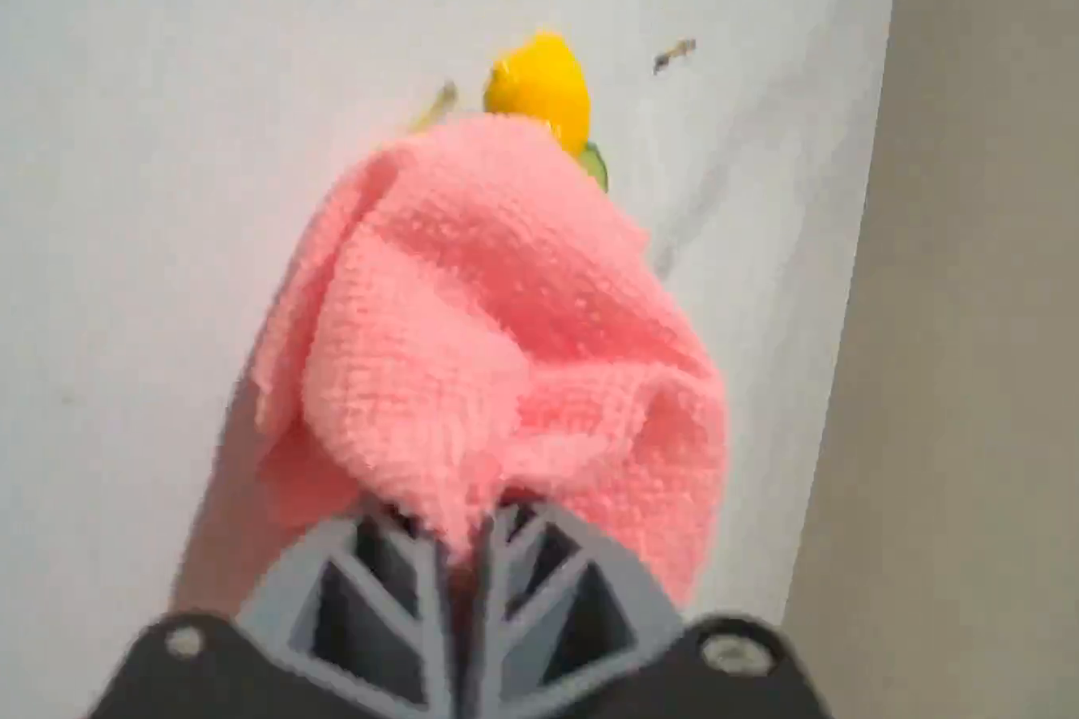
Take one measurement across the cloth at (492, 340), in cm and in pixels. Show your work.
True span ~ 7.2 cm
Edge pixels: (276, 299), (723, 385)
Span in pixels = sqrt((723 - 276)**2 + (385 - 299)**2) = 455 px
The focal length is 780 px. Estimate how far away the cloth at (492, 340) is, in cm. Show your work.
Distance = focal length * true span / span in pixels = 780 * 7.2 / 455 = 12.3 cm
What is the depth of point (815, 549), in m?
0.911
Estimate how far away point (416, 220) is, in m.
0.120
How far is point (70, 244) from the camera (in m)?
0.089
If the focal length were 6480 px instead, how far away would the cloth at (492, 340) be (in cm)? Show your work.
Distance = focal length * true span / span in pixels = 6480 * 7.2 / 455 = 102.5 cm
